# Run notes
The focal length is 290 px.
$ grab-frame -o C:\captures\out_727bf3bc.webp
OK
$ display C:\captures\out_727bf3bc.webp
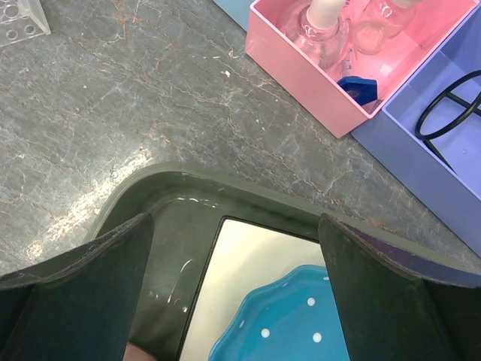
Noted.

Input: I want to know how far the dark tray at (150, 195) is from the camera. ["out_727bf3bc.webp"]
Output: 283 millimetres
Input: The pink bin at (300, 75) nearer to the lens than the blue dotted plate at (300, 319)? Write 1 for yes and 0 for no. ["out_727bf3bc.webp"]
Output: 0
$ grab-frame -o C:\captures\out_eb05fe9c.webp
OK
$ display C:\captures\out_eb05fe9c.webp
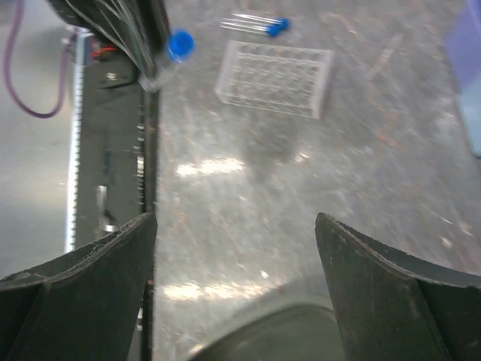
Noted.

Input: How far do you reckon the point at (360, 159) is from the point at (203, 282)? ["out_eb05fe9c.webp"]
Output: 249 millimetres
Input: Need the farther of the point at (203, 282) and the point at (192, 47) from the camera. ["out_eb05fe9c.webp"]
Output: the point at (203, 282)
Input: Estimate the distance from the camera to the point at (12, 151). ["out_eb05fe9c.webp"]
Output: 502 millimetres
